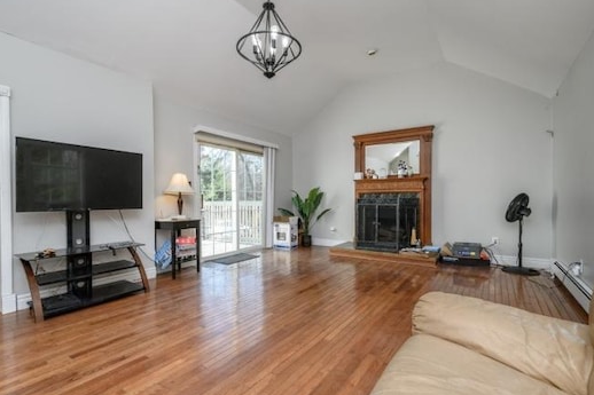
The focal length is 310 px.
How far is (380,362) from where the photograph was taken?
79.7 inches

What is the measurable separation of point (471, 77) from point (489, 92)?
1.24 ft

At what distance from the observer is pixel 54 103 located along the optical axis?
3166 millimetres

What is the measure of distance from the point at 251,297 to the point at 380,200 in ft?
10.9

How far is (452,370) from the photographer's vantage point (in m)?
1.15

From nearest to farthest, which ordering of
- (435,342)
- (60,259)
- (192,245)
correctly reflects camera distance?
(435,342) < (60,259) < (192,245)

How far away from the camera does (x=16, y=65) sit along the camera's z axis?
9.57 ft

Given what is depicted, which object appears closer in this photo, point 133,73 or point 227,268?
point 133,73

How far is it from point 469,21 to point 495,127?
7.20 ft

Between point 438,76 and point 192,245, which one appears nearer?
point 192,245

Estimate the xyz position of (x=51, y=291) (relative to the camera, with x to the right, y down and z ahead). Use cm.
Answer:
(-257, 98, 318)

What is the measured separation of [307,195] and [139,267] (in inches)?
161

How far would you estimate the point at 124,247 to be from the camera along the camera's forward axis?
3539mm

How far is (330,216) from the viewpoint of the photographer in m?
6.66

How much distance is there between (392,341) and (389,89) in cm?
490

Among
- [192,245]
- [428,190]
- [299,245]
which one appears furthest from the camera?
[299,245]

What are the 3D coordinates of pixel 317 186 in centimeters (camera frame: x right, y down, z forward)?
(44, -24, 685)

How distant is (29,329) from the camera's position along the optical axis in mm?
2502

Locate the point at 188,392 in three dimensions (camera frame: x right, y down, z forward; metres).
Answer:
(-0.61, 1.09, 1.71)

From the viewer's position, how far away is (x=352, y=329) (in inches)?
99.7

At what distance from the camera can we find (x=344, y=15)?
3.84m

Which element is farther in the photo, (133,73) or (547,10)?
(133,73)

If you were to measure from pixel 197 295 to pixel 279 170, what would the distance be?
12.6ft
